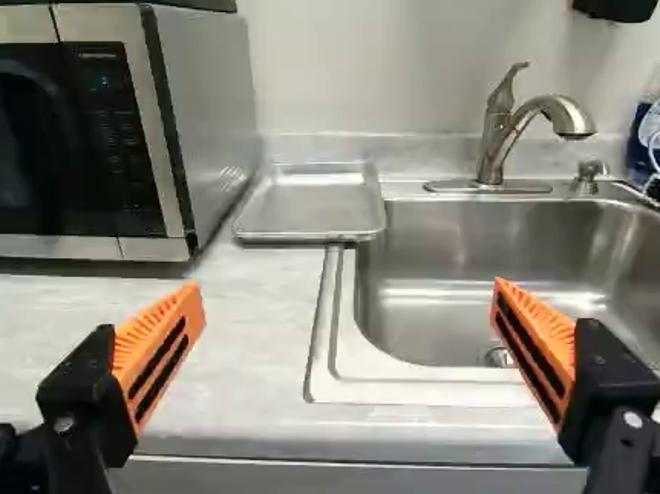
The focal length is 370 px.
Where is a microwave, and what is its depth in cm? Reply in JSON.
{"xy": [71, 121], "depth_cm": 39.1}
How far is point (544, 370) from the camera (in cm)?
13.3
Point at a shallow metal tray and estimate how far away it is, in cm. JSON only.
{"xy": [311, 205], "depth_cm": 66.2}
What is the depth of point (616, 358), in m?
0.116
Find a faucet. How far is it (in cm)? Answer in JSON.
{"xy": [515, 130], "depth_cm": 64.2}
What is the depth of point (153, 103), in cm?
38.3
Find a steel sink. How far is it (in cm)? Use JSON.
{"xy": [527, 276], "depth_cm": 75.0}
